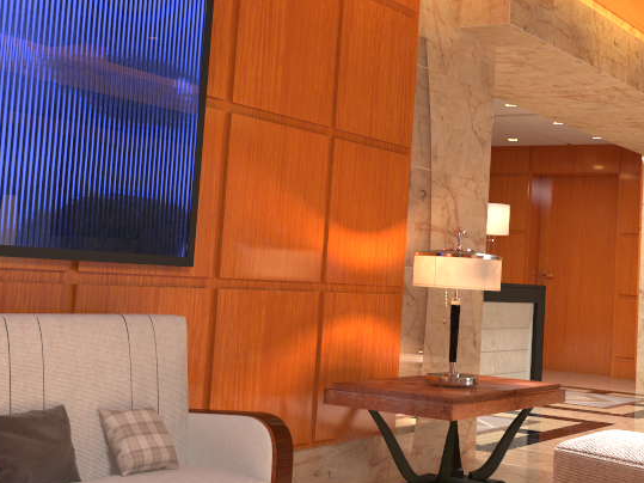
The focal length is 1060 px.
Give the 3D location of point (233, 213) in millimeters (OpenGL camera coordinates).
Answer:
(-400, 131, -4900)

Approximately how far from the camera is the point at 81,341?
3871 millimetres

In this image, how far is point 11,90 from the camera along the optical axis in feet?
12.6

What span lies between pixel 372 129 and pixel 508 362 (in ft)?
18.4

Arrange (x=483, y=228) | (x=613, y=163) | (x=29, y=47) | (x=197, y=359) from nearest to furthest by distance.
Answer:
(x=29, y=47) → (x=197, y=359) → (x=483, y=228) → (x=613, y=163)

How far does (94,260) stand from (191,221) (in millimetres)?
543

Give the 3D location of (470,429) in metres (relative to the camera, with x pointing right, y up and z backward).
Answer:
(0.96, -1.21, -6.87)

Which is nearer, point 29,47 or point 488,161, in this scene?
point 29,47

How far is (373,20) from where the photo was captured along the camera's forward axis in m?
5.75

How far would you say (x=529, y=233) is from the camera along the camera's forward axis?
14.4 metres

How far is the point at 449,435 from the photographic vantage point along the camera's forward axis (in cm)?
511

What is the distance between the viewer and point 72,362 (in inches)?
150

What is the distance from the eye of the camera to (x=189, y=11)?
4545 mm

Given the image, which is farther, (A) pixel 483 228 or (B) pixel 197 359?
(A) pixel 483 228

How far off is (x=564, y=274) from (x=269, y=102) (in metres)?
10.0

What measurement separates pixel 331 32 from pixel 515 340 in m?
6.19

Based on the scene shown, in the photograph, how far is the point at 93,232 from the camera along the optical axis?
4183mm

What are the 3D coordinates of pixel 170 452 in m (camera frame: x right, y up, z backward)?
(-0.54, -0.75, -3.91)

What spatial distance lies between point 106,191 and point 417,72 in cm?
257

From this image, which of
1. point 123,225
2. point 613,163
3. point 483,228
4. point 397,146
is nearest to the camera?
point 123,225

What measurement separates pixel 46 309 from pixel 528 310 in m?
7.79

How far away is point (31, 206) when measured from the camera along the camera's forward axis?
13.0 ft
